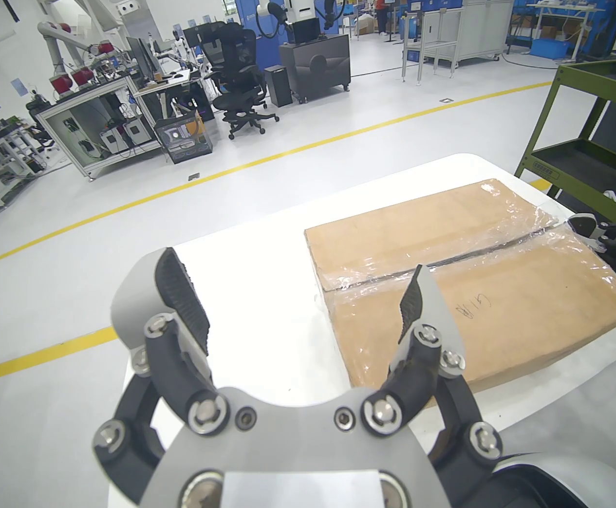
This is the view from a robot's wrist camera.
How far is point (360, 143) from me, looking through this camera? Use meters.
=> ~2.23 metres
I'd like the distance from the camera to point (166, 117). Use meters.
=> ~2.51 metres
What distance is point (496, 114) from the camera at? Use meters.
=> ~2.26 metres
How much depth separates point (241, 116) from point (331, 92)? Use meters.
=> ~0.49 metres
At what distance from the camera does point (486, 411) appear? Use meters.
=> ~0.30 metres
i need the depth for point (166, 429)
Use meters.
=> ~0.33 metres
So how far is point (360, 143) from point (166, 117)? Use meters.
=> ~2.19 metres
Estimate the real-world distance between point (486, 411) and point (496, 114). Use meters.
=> ~3.03 metres
